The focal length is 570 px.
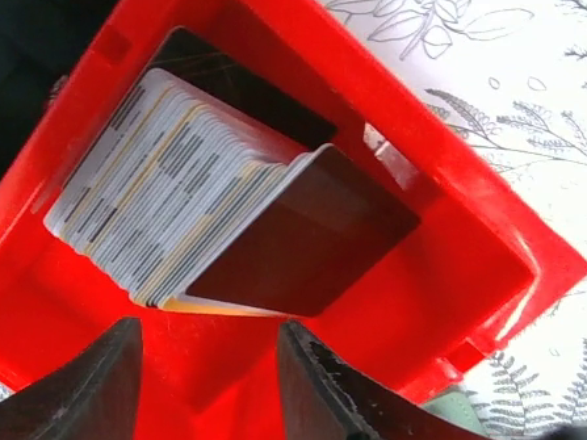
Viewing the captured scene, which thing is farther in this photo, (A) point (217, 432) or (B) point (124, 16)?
(A) point (217, 432)

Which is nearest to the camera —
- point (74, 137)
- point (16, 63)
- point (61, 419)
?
point (61, 419)

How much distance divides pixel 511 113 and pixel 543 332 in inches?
3.40

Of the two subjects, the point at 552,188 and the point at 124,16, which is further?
the point at 552,188

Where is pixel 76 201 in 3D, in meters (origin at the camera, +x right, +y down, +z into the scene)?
(-0.059, -0.005, 0.148)

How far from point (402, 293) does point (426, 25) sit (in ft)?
0.285

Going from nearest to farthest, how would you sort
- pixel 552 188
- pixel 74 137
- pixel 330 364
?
1. pixel 330 364
2. pixel 74 137
3. pixel 552 188

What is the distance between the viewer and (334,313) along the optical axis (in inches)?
8.38

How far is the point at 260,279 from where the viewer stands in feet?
0.540

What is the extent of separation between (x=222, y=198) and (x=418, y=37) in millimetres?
98

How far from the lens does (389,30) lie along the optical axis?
19.6cm

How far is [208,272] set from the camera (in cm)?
14.3

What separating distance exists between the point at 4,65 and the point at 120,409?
13.1cm

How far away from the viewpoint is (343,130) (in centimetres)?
19.1

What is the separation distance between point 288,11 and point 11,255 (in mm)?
114

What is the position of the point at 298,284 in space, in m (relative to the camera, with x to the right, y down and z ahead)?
(0.001, 0.021, 0.183)

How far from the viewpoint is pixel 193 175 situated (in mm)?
140

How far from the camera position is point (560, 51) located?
0.198m

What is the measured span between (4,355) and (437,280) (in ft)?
0.505

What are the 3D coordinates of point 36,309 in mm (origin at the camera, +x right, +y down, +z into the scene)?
(-106, 36, 219)

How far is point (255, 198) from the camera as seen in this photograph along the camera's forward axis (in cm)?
13.8

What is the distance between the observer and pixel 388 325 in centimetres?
18.0

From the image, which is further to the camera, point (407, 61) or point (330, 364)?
point (407, 61)
